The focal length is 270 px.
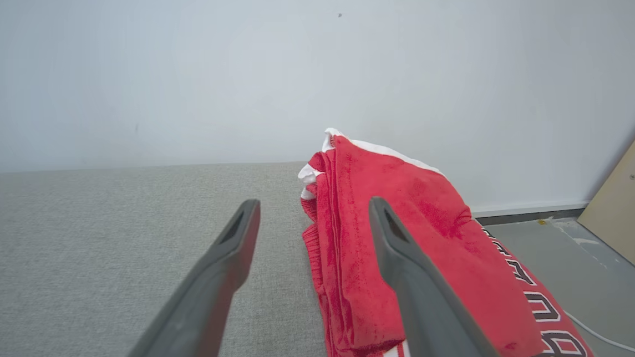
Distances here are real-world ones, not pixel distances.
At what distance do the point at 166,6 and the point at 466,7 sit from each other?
519 millimetres

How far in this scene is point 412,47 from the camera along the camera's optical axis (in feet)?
1.74

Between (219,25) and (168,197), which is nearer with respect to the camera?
(168,197)

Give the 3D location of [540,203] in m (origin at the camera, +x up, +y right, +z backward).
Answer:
(-0.075, 0.693, -0.808)

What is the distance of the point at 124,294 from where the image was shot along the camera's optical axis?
0.677 feet

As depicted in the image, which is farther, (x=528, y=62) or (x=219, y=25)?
(x=528, y=62)

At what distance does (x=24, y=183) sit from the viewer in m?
0.33

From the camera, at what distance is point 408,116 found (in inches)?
23.59

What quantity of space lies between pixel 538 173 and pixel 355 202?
0.82 metres

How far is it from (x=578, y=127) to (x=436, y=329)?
930mm

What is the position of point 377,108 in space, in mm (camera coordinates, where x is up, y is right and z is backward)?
(147, 127, -579)

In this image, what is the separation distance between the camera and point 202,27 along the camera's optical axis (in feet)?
1.52

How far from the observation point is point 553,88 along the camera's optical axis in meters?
0.62

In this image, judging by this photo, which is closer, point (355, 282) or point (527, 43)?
point (355, 282)

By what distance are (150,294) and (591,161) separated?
3.603 feet

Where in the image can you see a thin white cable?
(614,343)

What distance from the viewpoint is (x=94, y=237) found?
25.4cm

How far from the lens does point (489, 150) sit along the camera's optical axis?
0.68 m
